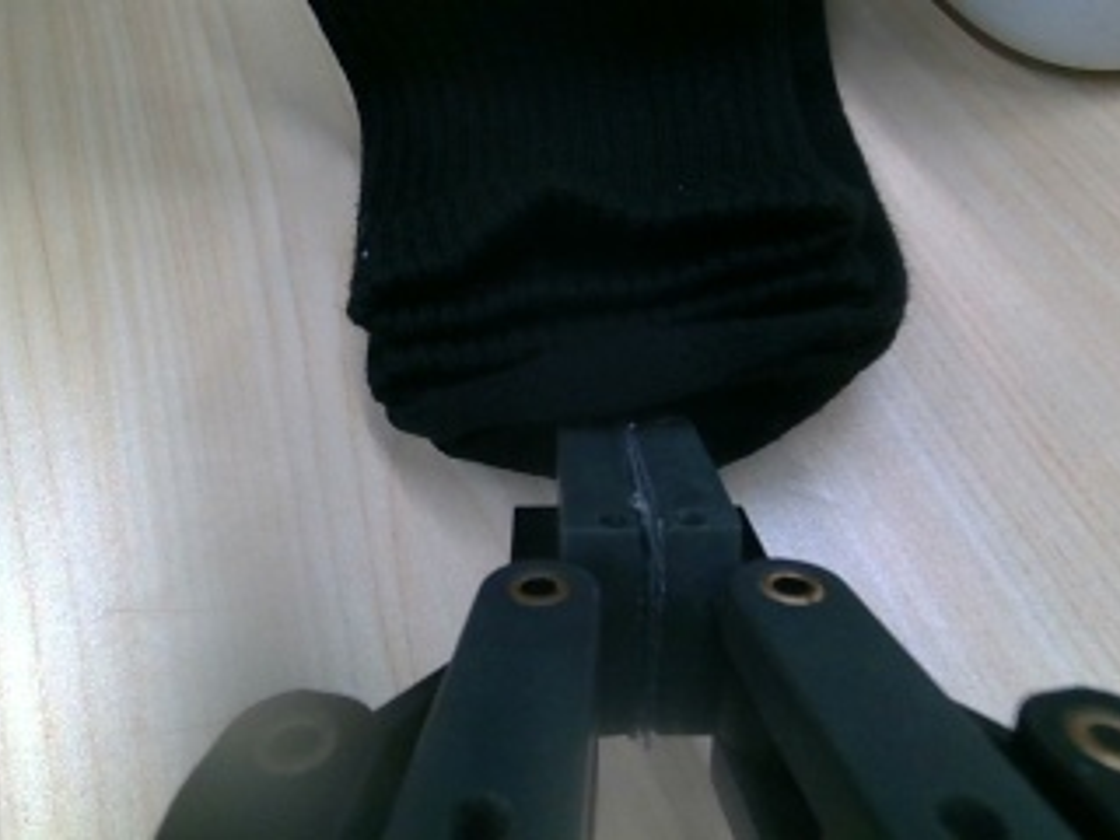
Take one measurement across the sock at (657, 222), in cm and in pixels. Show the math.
Real span ≈ 6.9 cm
Endpoints: (358, 240), (879, 210)
Span in the image = √((879 - 358)² + (240 - 210)²) = 522 px
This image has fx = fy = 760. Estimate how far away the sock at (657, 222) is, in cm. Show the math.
Depth = focal length · real span / span in the image = 760 · 6.9 / 522 = 10.0 cm
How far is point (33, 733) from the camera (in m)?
0.11
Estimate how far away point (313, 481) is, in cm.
12.5
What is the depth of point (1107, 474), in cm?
11.1
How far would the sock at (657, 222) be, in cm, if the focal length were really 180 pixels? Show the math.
Depth = focal length · real span / span in the image = 180 · 6.9 / 522 = 2.4 cm
